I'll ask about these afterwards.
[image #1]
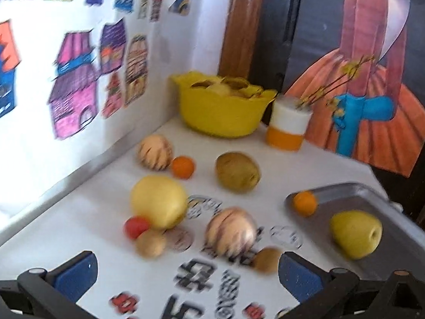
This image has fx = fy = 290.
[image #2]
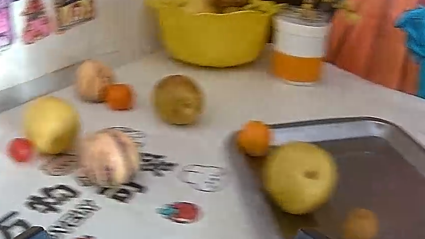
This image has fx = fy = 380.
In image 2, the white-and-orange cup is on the right.
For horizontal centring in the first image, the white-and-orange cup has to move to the left.
